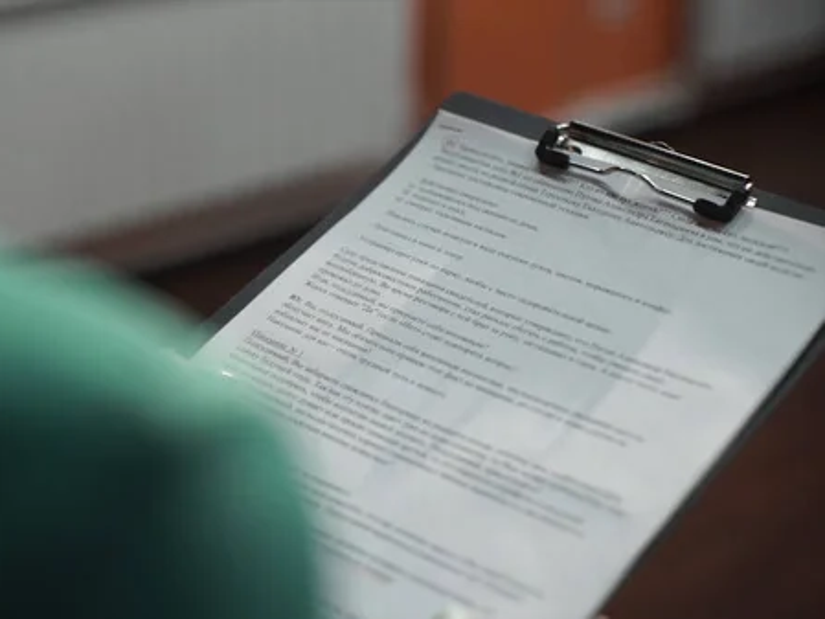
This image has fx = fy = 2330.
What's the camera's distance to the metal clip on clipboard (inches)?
46.9 inches
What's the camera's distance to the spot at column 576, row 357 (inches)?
43.3 inches
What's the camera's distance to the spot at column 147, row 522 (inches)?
27.6 inches
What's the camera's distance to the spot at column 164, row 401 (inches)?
27.3 inches
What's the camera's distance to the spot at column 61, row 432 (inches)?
27.1 inches
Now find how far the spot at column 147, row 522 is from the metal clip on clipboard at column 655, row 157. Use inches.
22.1 inches
